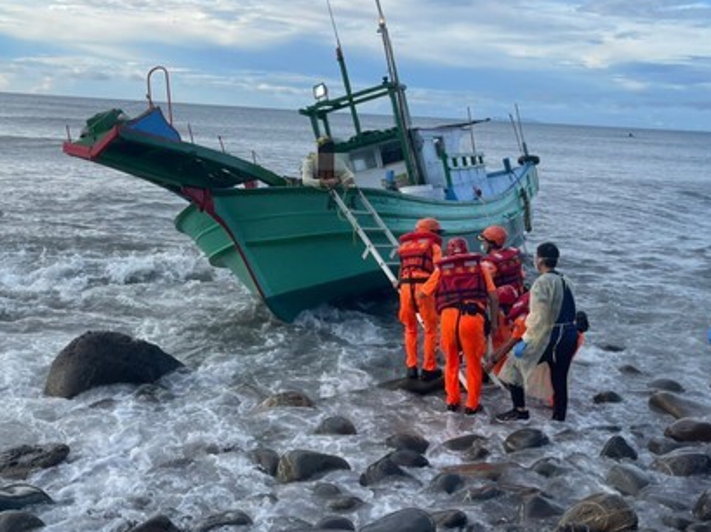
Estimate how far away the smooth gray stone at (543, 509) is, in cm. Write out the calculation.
Opposite edges: (519, 507), (562, 510)
Real size ≈ 35.2 cm
Size in pixels = sqrt((562 - 519)^2 + (510 - 507)^2) = 43 px
Focal length ≈ 820 px
Depth = focal length * real size / size in pixels = 820 * 35.2 / 43 = 671.3 cm
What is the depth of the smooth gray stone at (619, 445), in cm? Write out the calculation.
Opposite edges: (601, 454), (638, 454)
Real size ≈ 35.9 cm
Size in pixels = 638 - 601 = 37 px
Depth = focal length * real size / size in pixels = 820 * 35.9 / 37 = 795.6 cm
